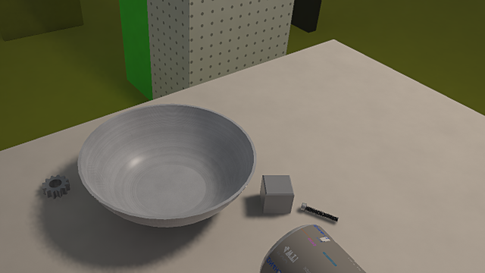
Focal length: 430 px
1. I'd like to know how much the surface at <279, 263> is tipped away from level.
51°
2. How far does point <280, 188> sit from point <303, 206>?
37 mm
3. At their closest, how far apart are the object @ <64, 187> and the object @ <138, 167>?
39 mm
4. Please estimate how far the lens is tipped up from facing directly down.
52°
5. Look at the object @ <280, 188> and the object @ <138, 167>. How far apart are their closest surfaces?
20 mm
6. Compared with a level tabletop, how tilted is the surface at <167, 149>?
39°
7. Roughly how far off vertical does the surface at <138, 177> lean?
80°
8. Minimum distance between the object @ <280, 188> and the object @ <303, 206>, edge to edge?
11 mm
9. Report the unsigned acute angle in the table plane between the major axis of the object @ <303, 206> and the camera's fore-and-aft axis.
69°
